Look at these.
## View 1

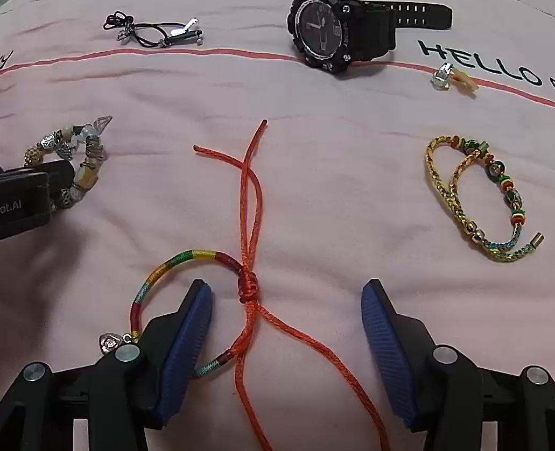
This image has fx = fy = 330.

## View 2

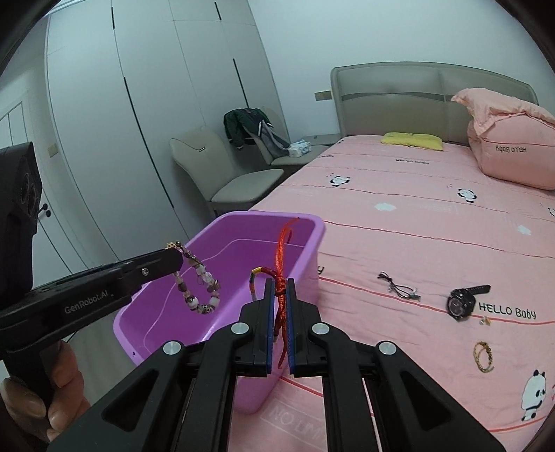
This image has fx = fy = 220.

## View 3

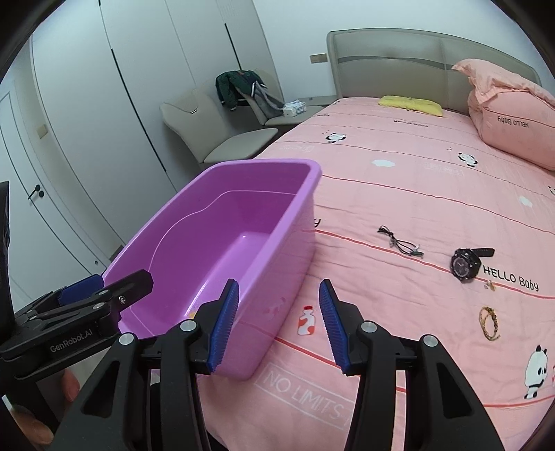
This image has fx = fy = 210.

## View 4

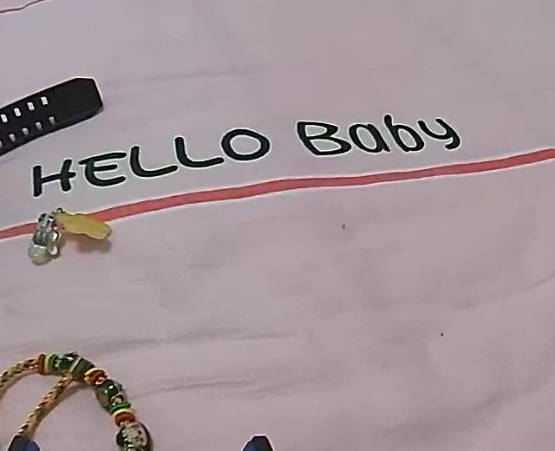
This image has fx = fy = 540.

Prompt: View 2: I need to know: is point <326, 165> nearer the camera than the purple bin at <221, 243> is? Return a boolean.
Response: false

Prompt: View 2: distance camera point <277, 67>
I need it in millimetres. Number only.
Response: 1833

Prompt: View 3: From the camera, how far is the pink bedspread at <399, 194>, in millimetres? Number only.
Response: 503

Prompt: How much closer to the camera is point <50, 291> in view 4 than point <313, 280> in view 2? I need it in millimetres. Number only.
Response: 215

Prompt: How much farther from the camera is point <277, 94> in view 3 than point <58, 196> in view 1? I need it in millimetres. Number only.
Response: 1343

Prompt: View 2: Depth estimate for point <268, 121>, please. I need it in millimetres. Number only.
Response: 1566

